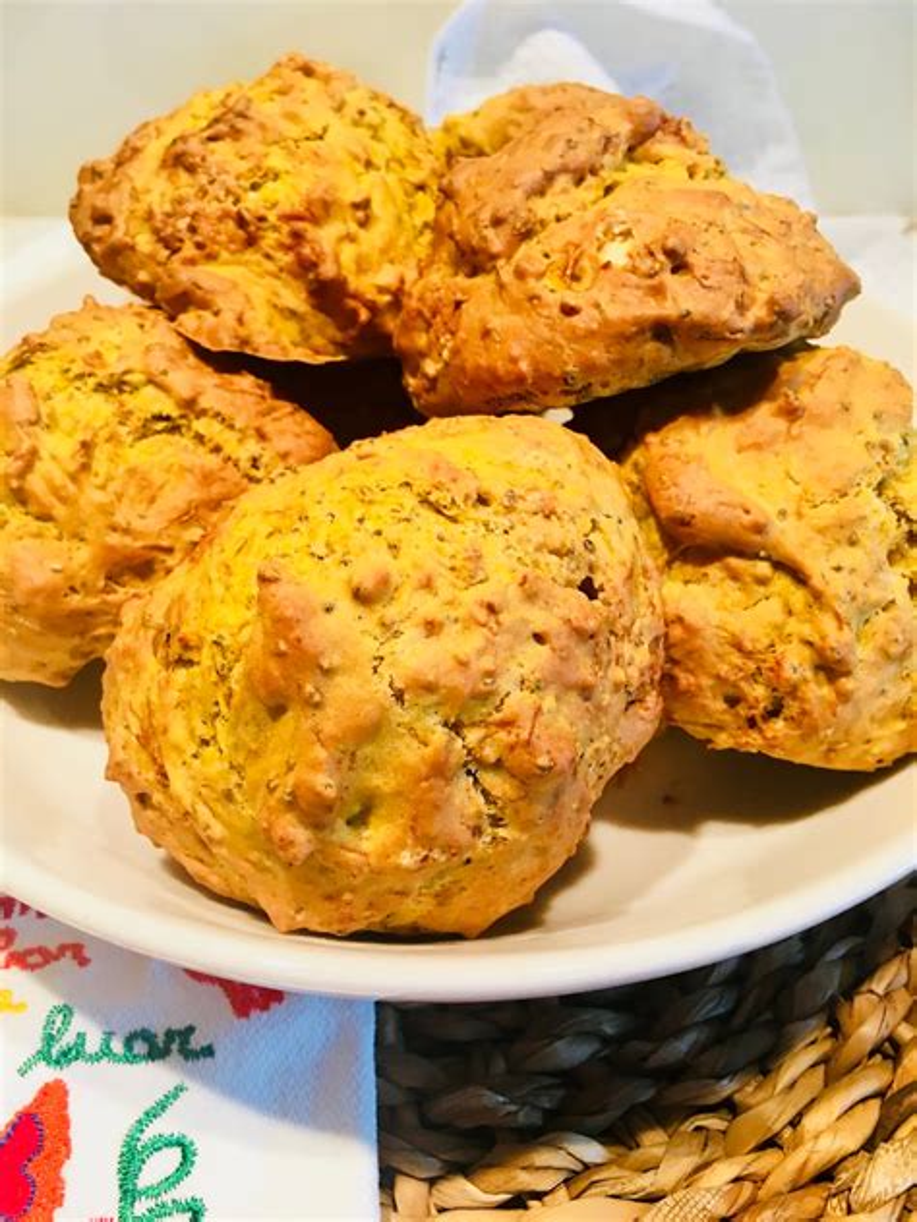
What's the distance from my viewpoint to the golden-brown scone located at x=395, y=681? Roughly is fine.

Roughly 29 cm

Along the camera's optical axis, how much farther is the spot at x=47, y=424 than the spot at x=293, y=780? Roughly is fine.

Roughly 5 cm

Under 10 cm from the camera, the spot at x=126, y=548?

No

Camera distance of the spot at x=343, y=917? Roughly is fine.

Roughly 29 cm

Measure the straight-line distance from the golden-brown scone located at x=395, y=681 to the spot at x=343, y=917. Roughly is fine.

Roughly 3 cm

